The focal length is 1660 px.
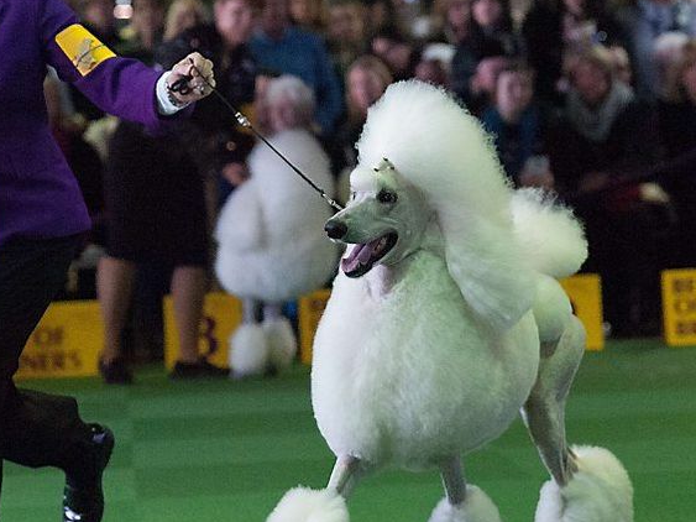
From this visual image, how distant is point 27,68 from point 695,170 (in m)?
7.67

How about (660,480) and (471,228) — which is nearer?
(471,228)

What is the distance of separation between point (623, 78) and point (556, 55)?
1.59 ft

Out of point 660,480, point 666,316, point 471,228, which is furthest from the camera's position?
point 666,316

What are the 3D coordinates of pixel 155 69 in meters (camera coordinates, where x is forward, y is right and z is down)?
(4.33, -0.50, -0.50)

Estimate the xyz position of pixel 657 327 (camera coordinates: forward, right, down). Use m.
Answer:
(11.40, 2.13, 0.46)

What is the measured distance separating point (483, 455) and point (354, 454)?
109 inches

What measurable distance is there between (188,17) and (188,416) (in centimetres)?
227

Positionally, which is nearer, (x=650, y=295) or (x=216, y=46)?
(x=216, y=46)

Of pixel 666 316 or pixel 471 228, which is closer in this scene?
pixel 471 228

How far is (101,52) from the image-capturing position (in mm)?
4201

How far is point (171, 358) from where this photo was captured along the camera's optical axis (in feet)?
33.2

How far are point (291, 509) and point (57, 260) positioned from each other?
35.4 inches

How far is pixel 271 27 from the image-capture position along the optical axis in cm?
1062

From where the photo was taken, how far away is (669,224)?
1112cm

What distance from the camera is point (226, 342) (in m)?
10.2

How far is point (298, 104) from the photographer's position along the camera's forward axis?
9.19 metres

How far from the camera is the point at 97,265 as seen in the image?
10.6 meters

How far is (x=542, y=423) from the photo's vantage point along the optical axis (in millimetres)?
4486

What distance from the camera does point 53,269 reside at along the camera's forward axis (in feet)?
14.1

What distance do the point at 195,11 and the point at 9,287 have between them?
514 centimetres

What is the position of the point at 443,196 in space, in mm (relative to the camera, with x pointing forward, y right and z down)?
(3974, 228, -155)

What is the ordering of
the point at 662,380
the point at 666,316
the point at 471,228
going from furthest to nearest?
the point at 666,316 > the point at 662,380 > the point at 471,228
